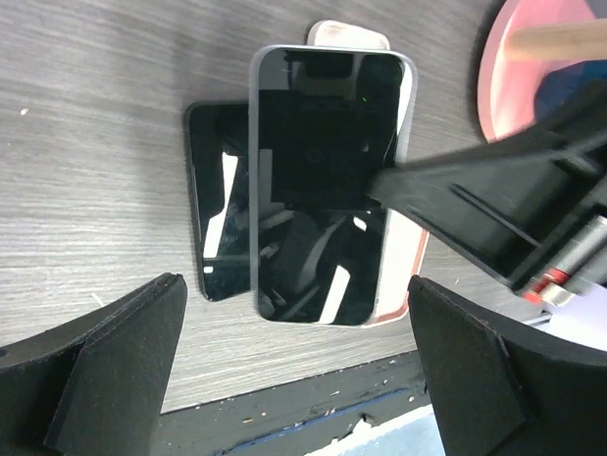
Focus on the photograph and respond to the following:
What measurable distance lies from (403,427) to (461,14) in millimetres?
528

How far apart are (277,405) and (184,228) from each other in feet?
0.71

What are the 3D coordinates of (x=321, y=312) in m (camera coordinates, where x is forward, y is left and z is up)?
(0.208, -0.010, -0.046)

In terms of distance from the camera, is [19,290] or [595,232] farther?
[19,290]

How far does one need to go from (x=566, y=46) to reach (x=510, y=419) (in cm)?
36.5

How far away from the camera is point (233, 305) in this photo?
1.026ft

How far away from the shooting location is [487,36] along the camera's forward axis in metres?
0.39

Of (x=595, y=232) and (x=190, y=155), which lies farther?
(x=190, y=155)

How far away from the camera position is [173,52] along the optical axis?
0.23 metres

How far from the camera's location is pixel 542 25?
0.34m

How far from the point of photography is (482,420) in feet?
0.28

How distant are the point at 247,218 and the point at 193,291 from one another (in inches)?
2.68

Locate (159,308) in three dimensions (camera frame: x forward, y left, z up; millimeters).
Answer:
(115, 43, -24)

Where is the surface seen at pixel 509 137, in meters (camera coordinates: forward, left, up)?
(0.186, -0.100, 0.044)

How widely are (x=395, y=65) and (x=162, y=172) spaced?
0.16m

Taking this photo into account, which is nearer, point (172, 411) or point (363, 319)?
point (363, 319)

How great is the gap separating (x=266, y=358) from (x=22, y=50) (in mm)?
283

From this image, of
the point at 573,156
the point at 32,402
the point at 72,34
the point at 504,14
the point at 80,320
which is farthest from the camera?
the point at 504,14

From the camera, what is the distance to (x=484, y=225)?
0.602 feet

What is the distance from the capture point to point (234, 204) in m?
0.28

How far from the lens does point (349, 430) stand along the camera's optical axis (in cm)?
46.6

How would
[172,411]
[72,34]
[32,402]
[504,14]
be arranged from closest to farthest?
[32,402] < [72,34] < [172,411] < [504,14]

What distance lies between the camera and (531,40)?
0.34m
